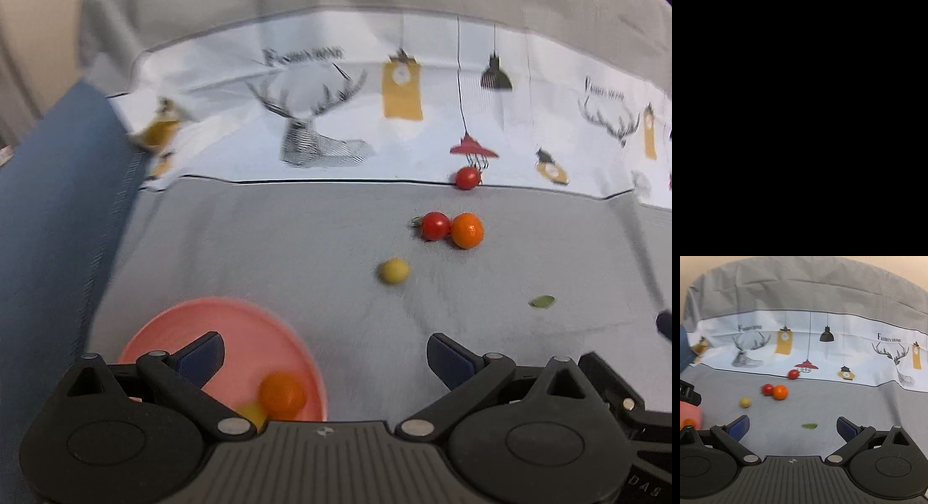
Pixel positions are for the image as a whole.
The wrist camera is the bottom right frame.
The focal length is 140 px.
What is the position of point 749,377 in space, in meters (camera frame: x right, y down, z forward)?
(-0.169, -0.009, 0.425)

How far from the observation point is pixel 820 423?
0.305 meters

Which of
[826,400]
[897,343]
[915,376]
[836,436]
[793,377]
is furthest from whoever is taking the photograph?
[897,343]

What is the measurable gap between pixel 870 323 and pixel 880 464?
23.90 inches

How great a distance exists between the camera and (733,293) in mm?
464

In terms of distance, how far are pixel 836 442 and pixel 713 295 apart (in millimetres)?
705

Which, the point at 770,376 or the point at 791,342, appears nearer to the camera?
the point at 770,376

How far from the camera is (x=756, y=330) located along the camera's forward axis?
530 mm

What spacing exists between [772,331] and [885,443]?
548mm

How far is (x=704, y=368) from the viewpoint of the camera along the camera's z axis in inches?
17.07

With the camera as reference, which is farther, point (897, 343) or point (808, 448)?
point (897, 343)

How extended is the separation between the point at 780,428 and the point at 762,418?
0.051 m

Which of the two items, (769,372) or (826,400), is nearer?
(826,400)

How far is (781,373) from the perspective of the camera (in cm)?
44.7

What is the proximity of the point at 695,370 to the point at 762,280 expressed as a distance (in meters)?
0.438

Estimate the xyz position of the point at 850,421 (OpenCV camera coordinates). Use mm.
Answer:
(111, 95, 313)

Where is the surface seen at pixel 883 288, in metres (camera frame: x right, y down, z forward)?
(0.371, -0.412, 0.474)

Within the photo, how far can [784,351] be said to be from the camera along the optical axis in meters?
0.539

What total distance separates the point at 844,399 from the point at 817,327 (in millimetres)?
310

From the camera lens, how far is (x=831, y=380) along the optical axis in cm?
43.7

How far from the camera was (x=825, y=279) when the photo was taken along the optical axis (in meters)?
0.471

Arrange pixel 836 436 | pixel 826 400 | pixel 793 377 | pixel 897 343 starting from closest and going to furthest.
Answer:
pixel 836 436 → pixel 826 400 → pixel 793 377 → pixel 897 343

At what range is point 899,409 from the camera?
32.4cm
